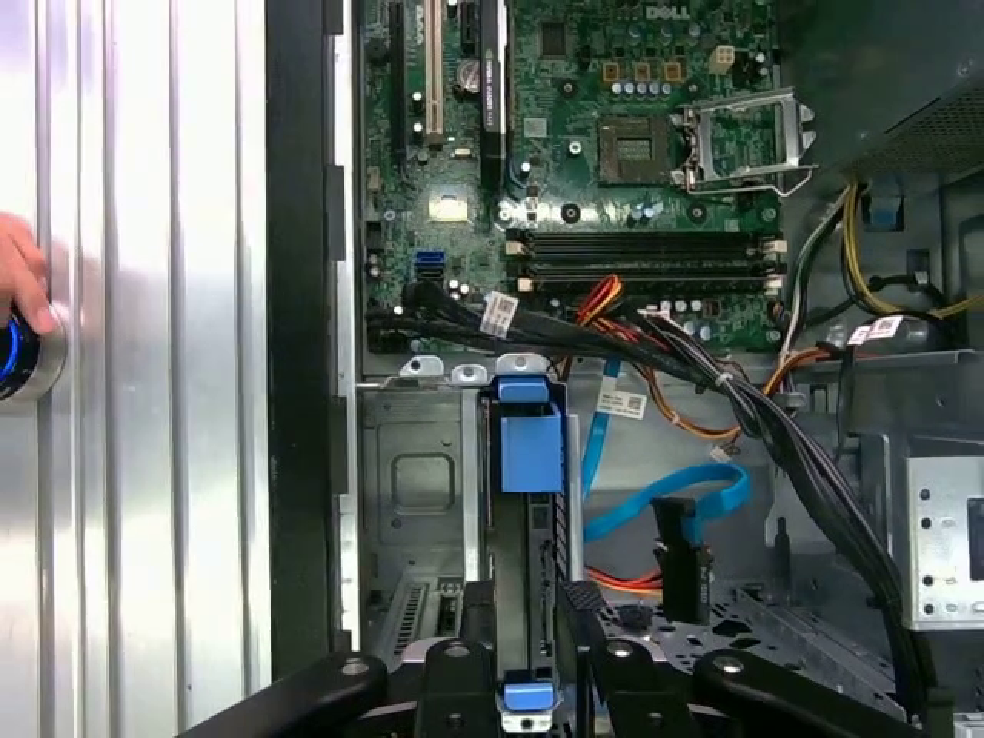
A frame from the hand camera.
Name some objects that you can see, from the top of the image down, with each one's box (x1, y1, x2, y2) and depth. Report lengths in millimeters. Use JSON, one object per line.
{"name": "green computer motherboard", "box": [364, 0, 781, 351], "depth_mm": 357}
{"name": "black RAM slot", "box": [389, 0, 407, 168], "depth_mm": 349}
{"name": "silver metal bracket", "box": [672, 88, 816, 197], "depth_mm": 354}
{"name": "black RAM slot", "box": [526, 232, 763, 261], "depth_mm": 349}
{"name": "black RAM slot", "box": [523, 263, 775, 283], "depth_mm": 345}
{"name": "black RAM slot", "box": [526, 266, 766, 298], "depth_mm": 332}
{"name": "silver metal bracket", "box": [896, 457, 984, 632], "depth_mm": 211}
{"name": "silver metal bracket", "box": [735, 589, 904, 718], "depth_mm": 260}

